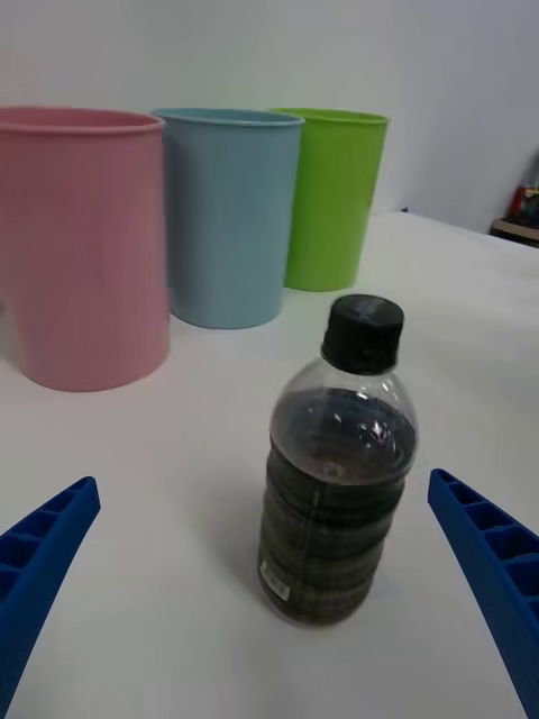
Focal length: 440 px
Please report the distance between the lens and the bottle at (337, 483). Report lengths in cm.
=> The depth is 18.6cm.
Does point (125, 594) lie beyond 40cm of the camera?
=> no
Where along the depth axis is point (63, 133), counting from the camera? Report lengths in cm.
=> 29.7cm or so.
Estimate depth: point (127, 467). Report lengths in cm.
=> It's about 34.3cm away.
